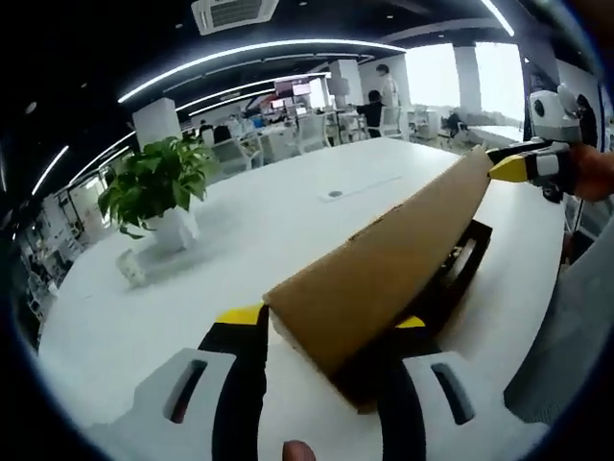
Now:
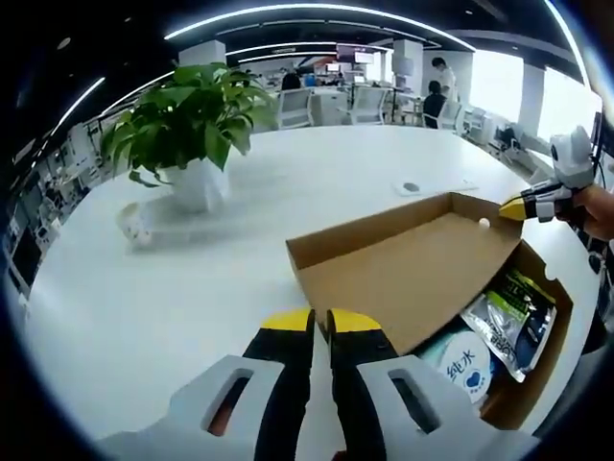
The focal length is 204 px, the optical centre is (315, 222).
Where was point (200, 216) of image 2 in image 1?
[179, 253]
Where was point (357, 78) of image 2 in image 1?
[299, 110]
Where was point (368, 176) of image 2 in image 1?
[301, 195]
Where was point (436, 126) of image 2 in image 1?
[379, 135]
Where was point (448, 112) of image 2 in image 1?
[389, 119]
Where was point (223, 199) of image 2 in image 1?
[194, 238]
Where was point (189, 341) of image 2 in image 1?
[182, 330]
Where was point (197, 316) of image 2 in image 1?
[186, 313]
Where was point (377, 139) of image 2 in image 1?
[312, 164]
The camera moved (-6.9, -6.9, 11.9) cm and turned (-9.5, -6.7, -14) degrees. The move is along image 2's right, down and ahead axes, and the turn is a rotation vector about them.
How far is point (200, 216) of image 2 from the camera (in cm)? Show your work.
Same point in image 1: (179, 253)
Lens distortion: too large to triangulate
Estimated depth ≈ 38.8 cm
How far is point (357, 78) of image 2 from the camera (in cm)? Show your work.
Same point in image 1: (299, 110)
Lens distortion: too large to triangulate
Estimated depth ≈ 272.7 cm
